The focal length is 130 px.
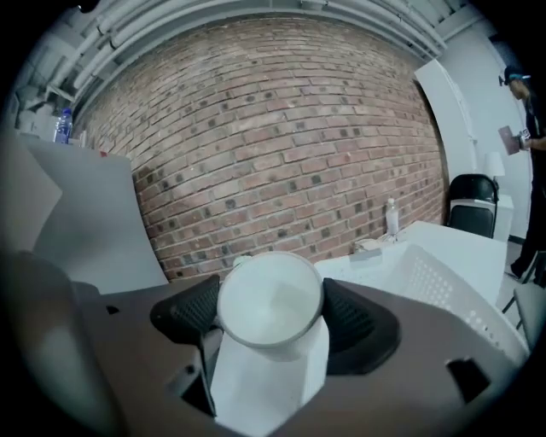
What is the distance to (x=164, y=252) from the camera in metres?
0.507

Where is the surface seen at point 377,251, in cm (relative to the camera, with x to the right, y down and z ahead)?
(23.8, 7.8, 24.2)

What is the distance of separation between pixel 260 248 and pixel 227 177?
0.321 metres

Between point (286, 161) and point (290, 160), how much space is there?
1.9 cm

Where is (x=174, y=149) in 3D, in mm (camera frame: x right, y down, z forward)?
(-426, -292, 441)

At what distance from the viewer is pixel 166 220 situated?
0.486 m

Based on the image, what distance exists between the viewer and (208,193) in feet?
1.592

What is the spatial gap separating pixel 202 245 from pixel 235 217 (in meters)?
0.200

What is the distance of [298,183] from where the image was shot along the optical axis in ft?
1.658

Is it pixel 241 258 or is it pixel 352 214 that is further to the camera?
pixel 352 214

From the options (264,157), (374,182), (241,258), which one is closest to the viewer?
(241,258)

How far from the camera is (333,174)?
1.671ft

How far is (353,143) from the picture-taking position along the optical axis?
0.492 m

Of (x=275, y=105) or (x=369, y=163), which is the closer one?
(x=275, y=105)

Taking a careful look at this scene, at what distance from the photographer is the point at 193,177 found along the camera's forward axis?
1.538ft

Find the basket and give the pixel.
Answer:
[444, 274]

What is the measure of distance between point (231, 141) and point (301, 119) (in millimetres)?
307

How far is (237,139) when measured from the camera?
45.9 centimetres

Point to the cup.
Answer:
(270,306)
